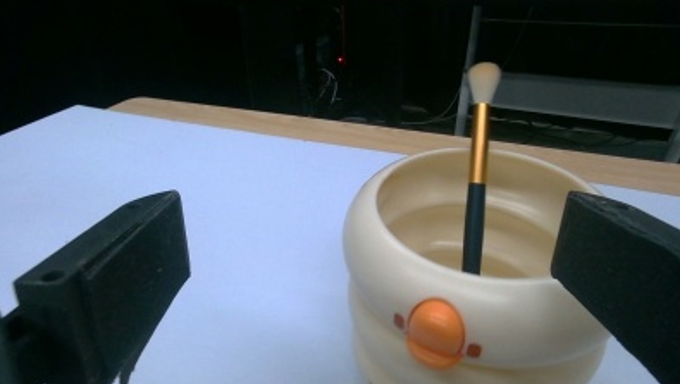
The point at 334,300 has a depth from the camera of 22.7 centimeters.
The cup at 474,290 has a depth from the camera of 10.5 centimeters.
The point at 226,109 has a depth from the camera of 55.9 centimeters.
